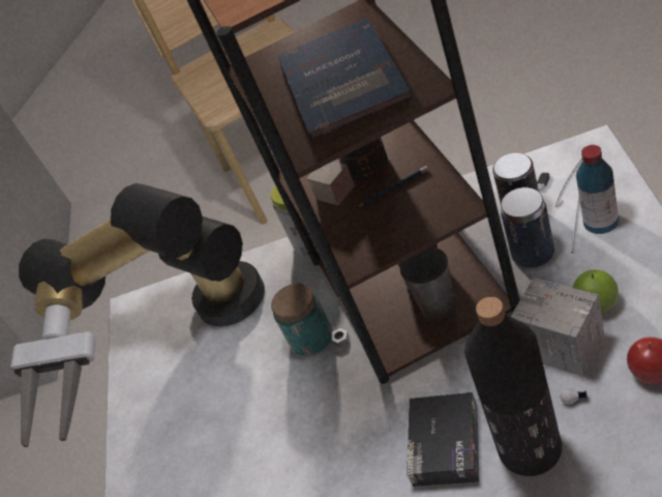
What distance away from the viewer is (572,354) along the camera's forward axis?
4.102 feet

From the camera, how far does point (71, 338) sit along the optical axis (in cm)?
141.4

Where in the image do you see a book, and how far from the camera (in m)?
(342,78), 1.174 m

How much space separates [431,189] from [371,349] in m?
0.25

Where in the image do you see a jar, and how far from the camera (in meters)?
(301, 319), 1.399 meters

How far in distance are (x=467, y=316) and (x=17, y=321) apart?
1.81 m

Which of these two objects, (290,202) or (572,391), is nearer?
(572,391)

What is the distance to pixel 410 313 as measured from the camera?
1445 millimetres

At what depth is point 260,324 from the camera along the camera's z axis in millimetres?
1542

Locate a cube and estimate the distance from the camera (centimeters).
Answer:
(331, 182), 132.1 centimeters

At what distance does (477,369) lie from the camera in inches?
41.54

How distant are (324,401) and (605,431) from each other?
423mm

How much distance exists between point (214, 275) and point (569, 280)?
1.875ft

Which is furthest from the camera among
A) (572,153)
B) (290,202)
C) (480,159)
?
(572,153)

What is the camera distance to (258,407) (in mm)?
1421

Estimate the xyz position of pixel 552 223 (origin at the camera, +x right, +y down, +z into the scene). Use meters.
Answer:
(0.371, -0.042, 1.495)

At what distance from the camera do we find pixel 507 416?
110.1 centimetres

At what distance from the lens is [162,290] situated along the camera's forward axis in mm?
1678

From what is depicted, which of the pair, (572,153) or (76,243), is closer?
(76,243)

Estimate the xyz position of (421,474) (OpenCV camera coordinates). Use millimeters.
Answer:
(123, 308, 1216)

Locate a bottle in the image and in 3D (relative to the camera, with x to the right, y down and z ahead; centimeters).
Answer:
(597, 192), at (41.2, -8.7, 138.1)
